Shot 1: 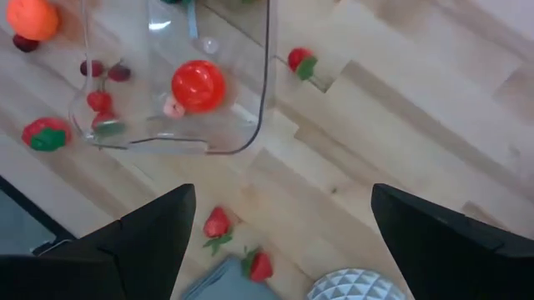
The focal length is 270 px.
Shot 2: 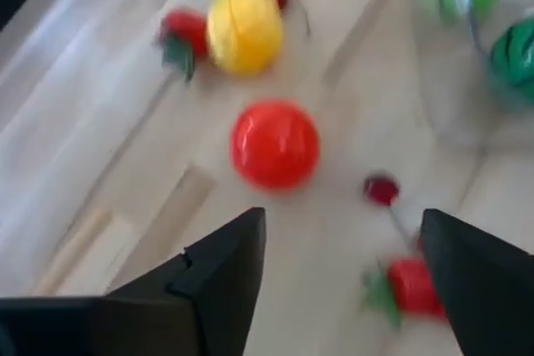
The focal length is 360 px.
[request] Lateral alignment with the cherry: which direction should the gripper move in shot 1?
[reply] left
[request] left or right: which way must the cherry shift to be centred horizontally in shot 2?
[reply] left
